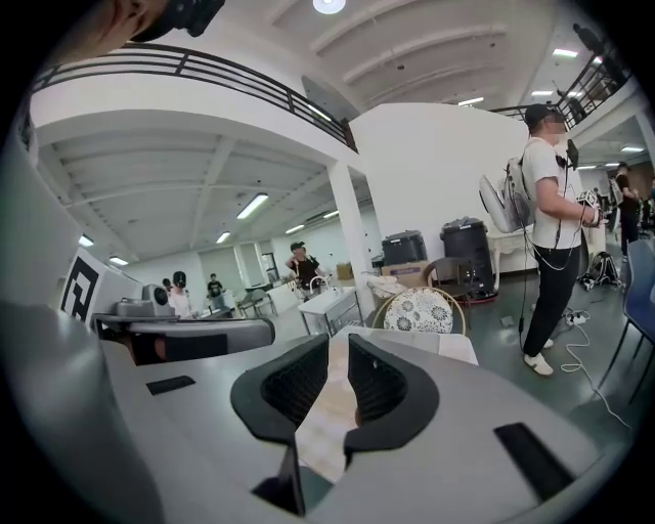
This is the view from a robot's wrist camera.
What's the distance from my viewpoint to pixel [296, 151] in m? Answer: Approximately 1.56 metres.
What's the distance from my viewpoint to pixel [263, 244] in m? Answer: Approximately 4.95 metres.
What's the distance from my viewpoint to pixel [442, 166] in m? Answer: Approximately 1.91 metres.
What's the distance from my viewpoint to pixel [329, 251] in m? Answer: Approximately 6.23 metres.
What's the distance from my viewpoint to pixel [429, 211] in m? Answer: Approximately 2.21 metres.
